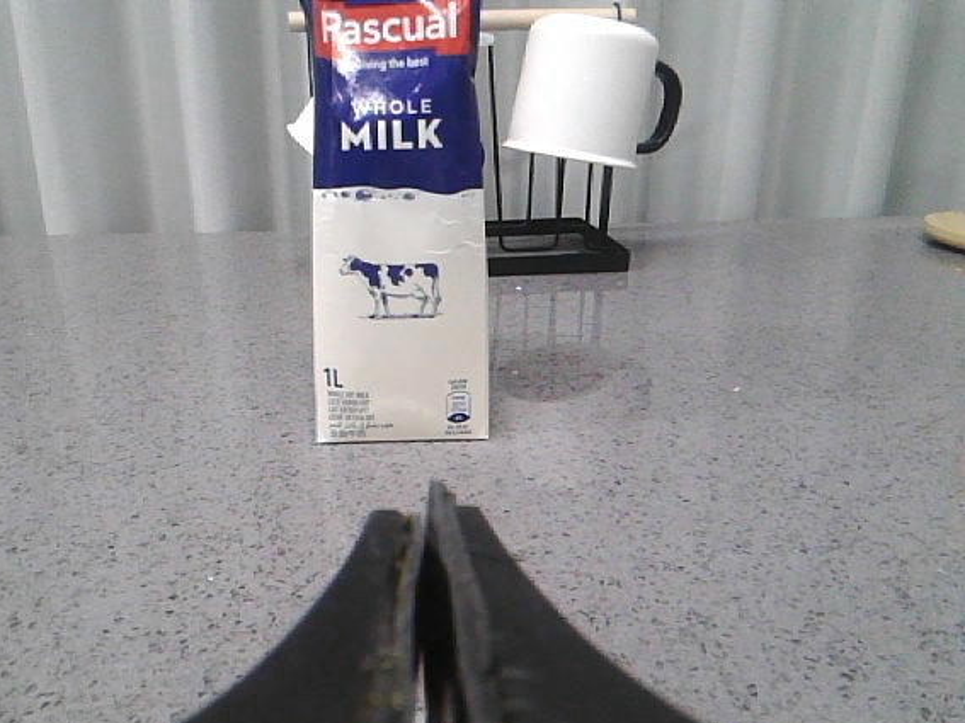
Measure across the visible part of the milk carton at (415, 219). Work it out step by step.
True span ≈ 6.5 cm
Edges: (313, 222), (484, 218)
Apparent span = √((484 − 313)² + (222 − 218)²) = 171 px
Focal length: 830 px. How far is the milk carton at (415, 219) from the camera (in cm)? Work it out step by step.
Distance from the camera = focal length × true span ÷ apparent span = 830 × 6.5 ÷ 171 = 31.5 cm
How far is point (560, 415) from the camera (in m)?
0.38
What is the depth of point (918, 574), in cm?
26.9
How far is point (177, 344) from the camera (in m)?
0.48
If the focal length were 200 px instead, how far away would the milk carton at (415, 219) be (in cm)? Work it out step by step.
Distance from the camera = focal length × true span ÷ apparent span = 200 × 6.5 ÷ 171 = 7.6 cm
